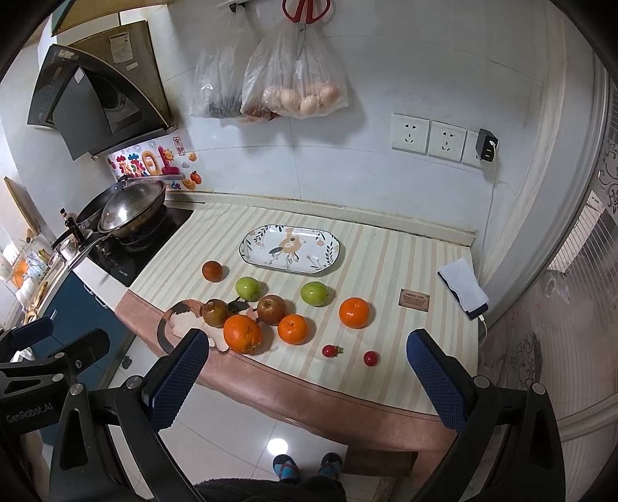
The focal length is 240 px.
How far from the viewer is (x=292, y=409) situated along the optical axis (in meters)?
0.379

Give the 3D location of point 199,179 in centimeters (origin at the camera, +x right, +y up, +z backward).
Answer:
(-41.8, 31.9, -82.2)

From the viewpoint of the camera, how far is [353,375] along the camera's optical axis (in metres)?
0.412

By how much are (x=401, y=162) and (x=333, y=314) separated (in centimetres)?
40.1

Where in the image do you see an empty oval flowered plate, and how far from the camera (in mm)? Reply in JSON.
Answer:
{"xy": [255, 258], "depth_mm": 636}

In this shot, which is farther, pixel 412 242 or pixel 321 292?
pixel 412 242

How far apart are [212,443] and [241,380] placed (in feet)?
2.951

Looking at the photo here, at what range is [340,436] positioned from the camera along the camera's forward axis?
349 millimetres

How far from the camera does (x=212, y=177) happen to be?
2.596ft

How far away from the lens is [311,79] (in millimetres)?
381

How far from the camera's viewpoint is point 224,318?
1.609 feet

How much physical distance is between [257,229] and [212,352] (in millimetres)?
372

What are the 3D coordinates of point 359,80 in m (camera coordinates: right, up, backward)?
(0.114, 0.396, -0.404)

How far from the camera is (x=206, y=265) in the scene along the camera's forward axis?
58.0cm

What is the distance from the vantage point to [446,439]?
0.292 meters

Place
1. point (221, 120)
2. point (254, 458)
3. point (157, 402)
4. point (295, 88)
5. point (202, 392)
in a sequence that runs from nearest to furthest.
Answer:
point (157, 402), point (295, 88), point (221, 120), point (254, 458), point (202, 392)

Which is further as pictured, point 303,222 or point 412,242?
point 303,222

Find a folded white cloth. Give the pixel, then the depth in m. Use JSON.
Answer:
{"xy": [462, 285], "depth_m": 0.494}

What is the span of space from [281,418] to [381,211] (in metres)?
0.590
